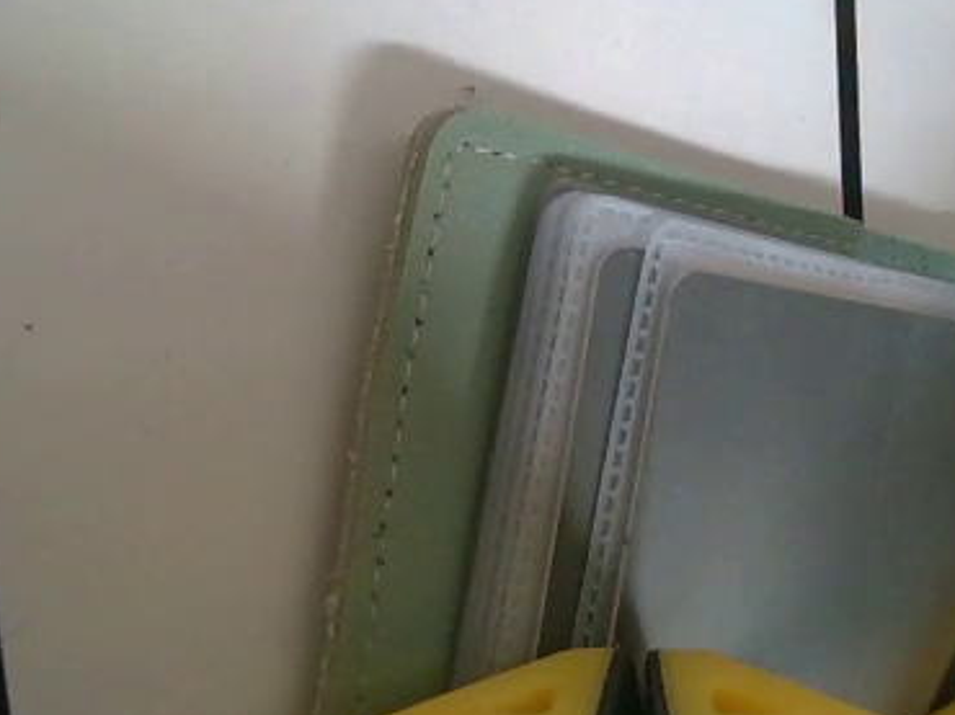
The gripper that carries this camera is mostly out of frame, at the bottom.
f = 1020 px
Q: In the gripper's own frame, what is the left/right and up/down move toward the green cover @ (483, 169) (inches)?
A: 0.5 in left, 1.8 in up
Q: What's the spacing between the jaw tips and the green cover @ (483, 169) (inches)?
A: 1.9 in
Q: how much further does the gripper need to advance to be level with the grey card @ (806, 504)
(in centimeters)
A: 1.7 cm
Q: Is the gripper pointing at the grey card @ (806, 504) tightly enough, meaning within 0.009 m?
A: no
